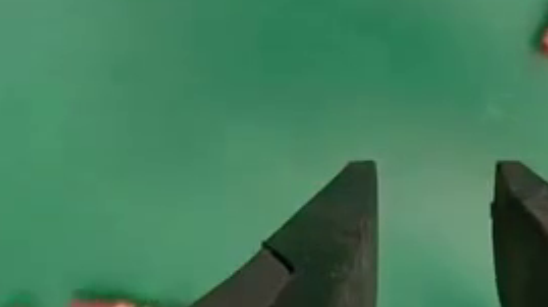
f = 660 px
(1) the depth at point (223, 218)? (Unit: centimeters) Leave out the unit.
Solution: 20.2
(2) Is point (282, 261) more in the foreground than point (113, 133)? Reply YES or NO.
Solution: YES
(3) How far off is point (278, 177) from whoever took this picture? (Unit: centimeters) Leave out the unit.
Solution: 19.7
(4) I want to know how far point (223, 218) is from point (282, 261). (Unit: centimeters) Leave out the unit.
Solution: 13.0
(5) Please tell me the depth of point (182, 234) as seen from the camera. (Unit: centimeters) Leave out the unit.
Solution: 20.4
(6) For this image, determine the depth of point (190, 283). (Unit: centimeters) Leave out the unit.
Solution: 20.8
